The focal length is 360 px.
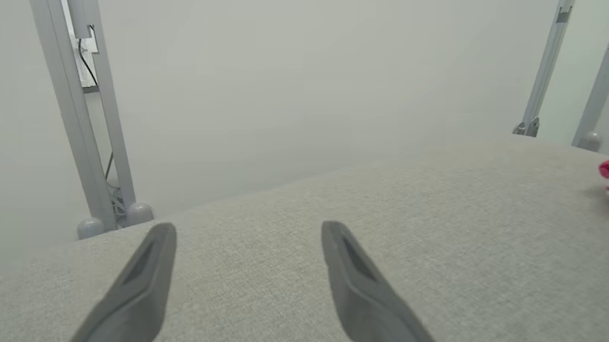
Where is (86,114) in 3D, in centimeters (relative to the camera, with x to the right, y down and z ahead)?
(-29.7, -8.0, 47.1)

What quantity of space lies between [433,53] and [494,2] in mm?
166

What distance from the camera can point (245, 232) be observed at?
0.268m

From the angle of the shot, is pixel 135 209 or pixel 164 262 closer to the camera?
pixel 164 262

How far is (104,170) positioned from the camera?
0.511 meters

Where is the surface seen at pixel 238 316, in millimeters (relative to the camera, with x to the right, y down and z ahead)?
(-35, 77, 186)

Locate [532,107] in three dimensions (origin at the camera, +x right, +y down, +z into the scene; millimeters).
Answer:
(545, -151, 958)

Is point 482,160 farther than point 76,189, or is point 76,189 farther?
point 76,189

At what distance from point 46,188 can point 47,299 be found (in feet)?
1.110

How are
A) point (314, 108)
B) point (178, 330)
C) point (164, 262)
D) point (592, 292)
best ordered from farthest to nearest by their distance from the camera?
point (314, 108), point (592, 292), point (178, 330), point (164, 262)

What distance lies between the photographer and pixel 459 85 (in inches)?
33.13

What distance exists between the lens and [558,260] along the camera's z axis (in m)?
0.243

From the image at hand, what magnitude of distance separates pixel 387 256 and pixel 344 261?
6.37 inches

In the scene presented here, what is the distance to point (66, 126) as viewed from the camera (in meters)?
0.456

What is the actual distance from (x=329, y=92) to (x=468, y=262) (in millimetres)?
485

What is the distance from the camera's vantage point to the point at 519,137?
0.491 metres

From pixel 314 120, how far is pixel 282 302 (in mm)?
512

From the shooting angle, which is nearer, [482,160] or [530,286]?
[530,286]

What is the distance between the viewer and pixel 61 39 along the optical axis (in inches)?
16.75

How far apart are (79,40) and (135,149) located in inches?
6.41

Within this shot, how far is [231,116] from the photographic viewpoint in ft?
1.941

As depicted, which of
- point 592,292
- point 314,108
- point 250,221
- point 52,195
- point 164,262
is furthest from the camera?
point 314,108

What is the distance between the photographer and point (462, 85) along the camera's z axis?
0.844 m
